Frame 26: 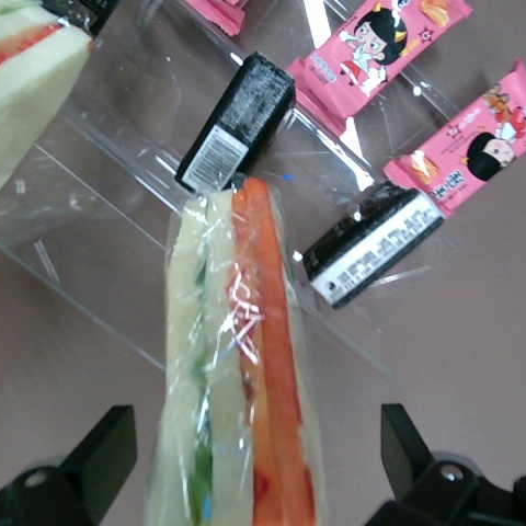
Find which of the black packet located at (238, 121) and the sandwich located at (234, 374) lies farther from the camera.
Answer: The black packet
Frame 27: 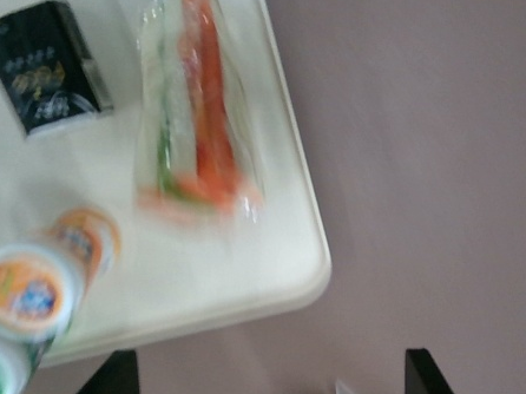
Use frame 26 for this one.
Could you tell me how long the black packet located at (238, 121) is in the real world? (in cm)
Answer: ~7.2 centimetres
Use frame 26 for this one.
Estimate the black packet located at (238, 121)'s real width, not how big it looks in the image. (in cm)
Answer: ~2.9 centimetres
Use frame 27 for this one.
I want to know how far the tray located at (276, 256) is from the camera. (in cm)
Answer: ~34.2 centimetres
